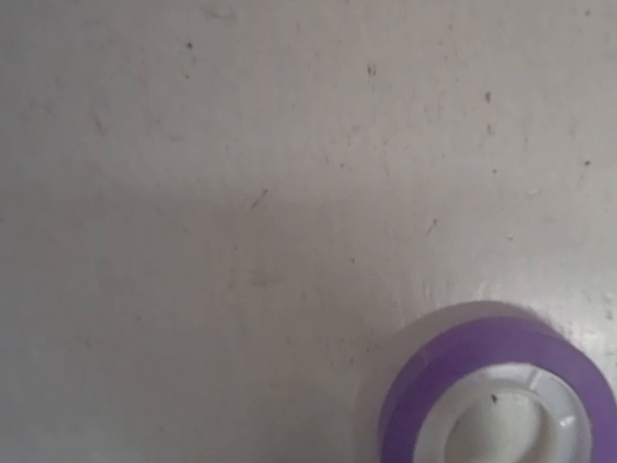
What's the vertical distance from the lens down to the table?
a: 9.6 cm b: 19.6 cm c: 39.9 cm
a
